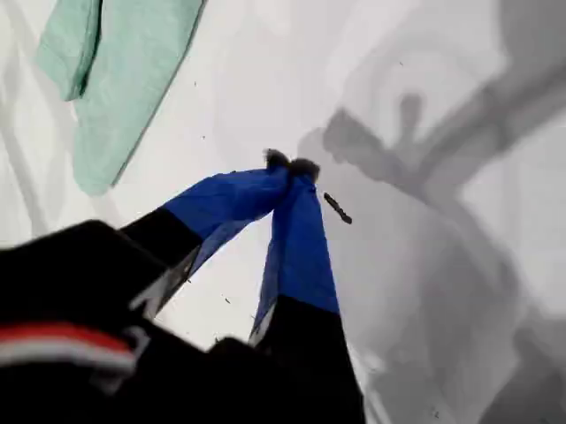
Query: The spot at pixel (541, 270) is less than 6.6 inches from camera, true?
Result: yep
Query: i need the depth for the spot at pixel (394, 267)
Tell me briefly.
Result: Roughly 6.3 inches from the viewpoint.
Query: which one is more distant the spot at pixel (467, 231) or the spot at pixel (369, 268)
Tell me briefly.
Result: That would be the spot at pixel (369, 268).
Query: Can you tell how far the spot at pixel (464, 79) is from the camera? Tell me briefly.
Result: 5.0 inches, roughly.
